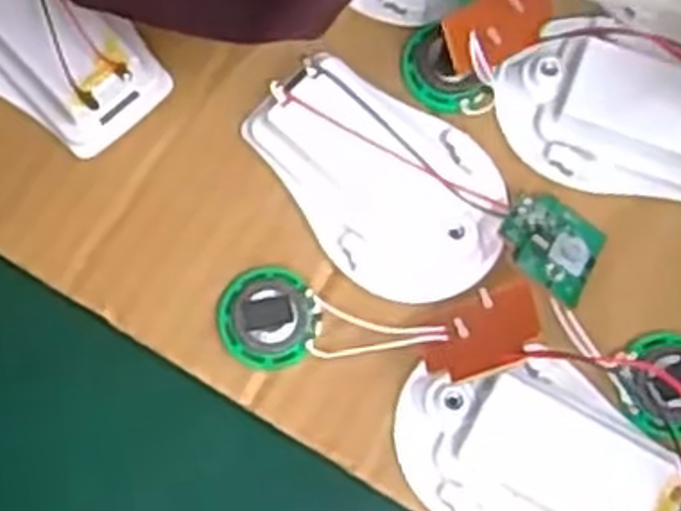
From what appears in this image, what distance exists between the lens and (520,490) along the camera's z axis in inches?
11.87

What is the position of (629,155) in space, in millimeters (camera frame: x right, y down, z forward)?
(83, -29, 329)

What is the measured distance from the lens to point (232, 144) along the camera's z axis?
33.7 centimetres

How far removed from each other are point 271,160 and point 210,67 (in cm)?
4.0

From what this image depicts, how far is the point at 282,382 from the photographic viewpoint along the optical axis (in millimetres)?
320

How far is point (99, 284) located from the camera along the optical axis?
32.5 cm

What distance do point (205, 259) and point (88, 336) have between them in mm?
39

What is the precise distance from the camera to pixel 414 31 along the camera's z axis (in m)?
0.347

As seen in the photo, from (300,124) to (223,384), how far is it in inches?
2.99

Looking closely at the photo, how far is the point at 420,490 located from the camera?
0.312 m

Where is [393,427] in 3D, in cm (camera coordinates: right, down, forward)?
(1.4, 4.7, 31.8)

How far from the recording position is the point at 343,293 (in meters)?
0.327

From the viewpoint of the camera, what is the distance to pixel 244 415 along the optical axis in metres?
0.322

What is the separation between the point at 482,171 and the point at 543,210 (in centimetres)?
2.1

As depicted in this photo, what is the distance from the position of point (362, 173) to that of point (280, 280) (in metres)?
0.038

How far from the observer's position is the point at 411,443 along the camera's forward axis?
0.315 meters

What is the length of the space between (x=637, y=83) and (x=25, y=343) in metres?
0.189

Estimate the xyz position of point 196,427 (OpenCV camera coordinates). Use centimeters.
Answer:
(-4.0, 4.8, 32.1)
